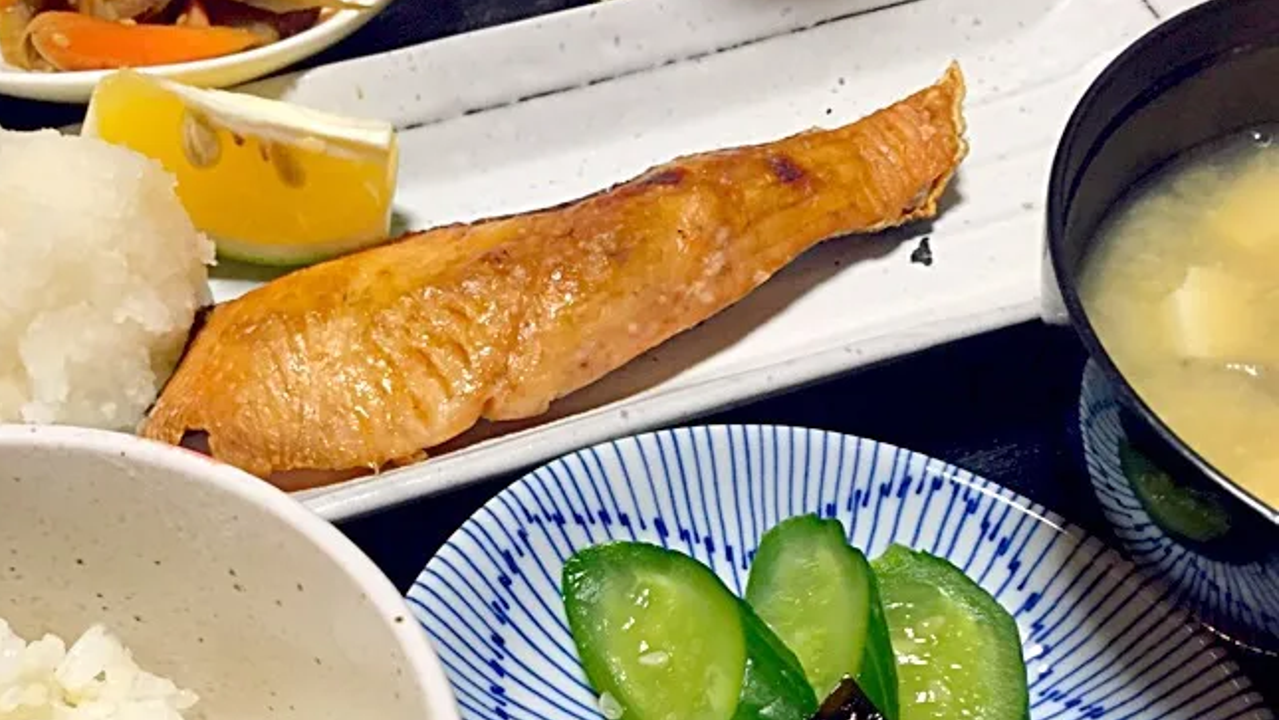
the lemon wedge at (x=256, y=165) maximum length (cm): 6
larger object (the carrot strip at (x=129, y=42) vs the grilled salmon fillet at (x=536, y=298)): grilled salmon fillet
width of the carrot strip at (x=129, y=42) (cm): 1
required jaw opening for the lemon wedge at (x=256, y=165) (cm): 3
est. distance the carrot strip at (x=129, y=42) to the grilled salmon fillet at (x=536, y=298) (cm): 11
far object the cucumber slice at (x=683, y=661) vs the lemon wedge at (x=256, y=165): lemon wedge
